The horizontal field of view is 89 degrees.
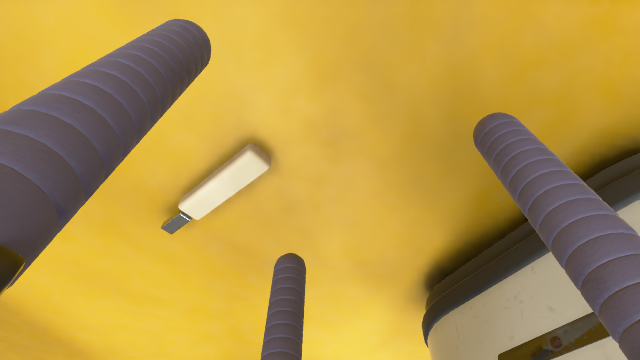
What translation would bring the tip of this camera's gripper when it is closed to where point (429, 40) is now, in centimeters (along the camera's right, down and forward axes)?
(10.4, -12.6, 17.8)

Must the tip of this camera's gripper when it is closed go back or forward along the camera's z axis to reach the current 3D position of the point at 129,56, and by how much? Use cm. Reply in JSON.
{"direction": "back", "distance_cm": 7.0}

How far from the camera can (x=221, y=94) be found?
1.185 ft

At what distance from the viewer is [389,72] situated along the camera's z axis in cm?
34.0

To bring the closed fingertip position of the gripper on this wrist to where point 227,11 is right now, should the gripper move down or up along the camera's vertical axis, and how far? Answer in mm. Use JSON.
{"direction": "up", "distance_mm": 148}

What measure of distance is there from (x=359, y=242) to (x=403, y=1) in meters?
0.338

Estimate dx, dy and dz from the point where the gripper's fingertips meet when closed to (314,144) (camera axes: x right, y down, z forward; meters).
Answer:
(-0.009, -0.034, 0.259)

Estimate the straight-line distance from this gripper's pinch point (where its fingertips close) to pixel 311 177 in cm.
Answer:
29.2

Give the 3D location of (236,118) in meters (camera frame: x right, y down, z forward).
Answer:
(-0.096, -0.071, 0.380)

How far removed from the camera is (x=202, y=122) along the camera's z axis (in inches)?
15.13

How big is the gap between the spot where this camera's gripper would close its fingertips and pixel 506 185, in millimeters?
68

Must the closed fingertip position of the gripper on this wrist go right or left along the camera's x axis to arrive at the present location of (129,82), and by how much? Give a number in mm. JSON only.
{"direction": "left", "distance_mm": 41}

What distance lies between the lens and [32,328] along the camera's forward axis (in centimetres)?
73.4

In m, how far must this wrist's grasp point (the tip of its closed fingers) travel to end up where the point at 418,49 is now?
0.239

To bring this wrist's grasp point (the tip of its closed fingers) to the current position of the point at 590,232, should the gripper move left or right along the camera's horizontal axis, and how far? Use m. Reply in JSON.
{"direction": "right", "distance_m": 0.059}

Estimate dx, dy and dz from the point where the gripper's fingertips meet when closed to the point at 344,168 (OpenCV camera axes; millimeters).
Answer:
(29, -5, 281)

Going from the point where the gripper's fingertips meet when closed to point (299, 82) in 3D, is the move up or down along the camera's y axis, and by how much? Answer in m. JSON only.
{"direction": "up", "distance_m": 0.094}

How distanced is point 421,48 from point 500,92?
0.103m

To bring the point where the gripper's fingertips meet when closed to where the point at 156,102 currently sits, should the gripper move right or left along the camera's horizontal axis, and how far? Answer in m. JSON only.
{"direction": "left", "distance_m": 0.038}

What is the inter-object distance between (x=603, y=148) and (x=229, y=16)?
44.6 cm
